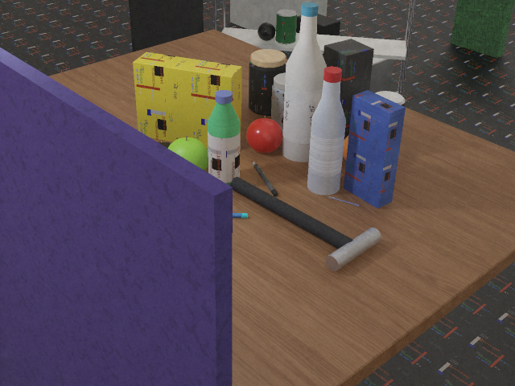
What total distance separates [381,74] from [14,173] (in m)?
2.377

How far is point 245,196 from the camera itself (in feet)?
4.182

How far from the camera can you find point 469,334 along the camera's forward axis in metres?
2.279

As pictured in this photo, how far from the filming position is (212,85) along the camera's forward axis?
53.43 inches

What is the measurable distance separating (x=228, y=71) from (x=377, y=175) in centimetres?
35.3

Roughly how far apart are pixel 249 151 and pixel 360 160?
264mm

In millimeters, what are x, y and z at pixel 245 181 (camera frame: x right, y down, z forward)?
(-22, -21, 1285)

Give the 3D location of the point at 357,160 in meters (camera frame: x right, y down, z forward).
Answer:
(0.177, -0.058, 1.262)

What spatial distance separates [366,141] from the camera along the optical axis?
1.228 meters

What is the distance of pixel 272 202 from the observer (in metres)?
1.231

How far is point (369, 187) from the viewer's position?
126.0 centimetres

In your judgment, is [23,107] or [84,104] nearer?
[84,104]

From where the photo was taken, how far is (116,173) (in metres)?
0.695

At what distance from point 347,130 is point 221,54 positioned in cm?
59.1

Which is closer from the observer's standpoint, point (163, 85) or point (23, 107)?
point (23, 107)

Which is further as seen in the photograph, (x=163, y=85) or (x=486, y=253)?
(x=163, y=85)

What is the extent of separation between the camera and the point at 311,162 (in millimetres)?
1280
